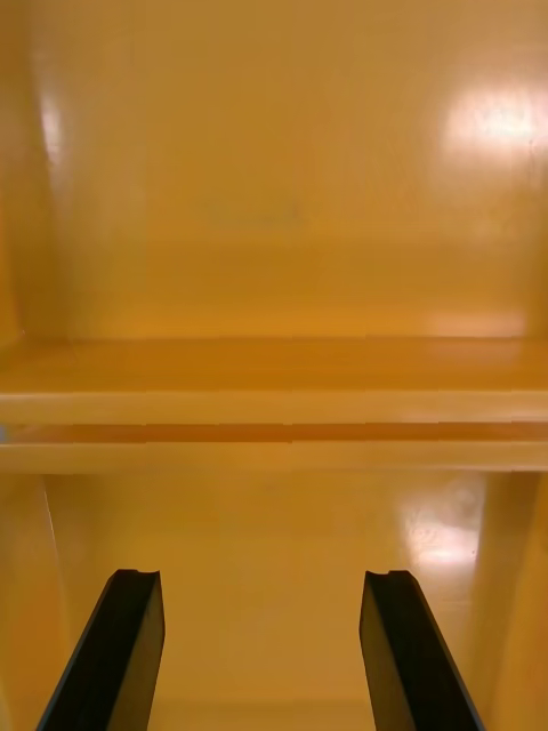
**Estimate how far from the lens the spot at x=62, y=345 is.
1) 23.8 centimeters
2) 11.6 centimeters**
1

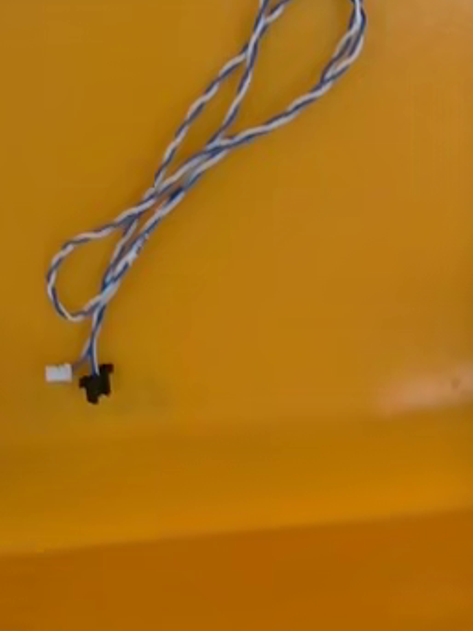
**Estimate how far from the lens the spot at x=151, y=466 is.
1) 10.8 centimeters
2) 16.9 centimeters
3) 26.4 centimeters**
3

